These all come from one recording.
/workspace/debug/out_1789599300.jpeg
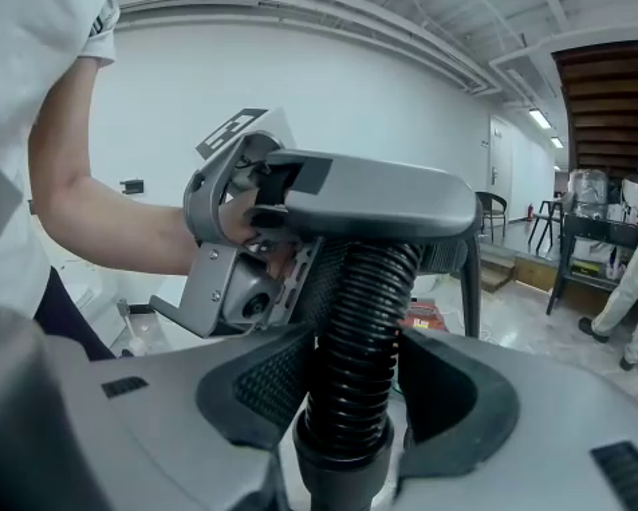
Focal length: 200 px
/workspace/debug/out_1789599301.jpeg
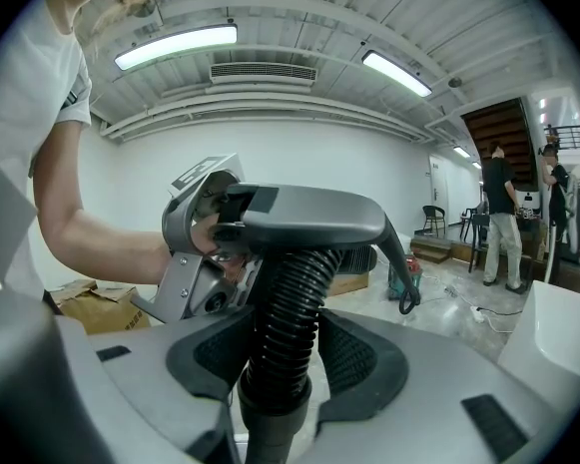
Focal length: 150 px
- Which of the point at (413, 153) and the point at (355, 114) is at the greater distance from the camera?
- the point at (413, 153)
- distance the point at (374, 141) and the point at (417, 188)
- 1.61 m
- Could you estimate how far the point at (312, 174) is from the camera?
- 2.34 m
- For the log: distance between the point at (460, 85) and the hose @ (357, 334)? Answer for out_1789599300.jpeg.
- 3.62 m
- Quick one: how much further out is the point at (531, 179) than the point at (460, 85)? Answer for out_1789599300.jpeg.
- 1.30 m
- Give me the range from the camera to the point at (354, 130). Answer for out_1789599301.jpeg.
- 2.44 m
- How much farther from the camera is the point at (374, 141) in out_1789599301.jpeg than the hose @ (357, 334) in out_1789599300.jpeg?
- 2.47 m
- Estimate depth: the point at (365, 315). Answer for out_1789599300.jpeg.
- 0.09 m
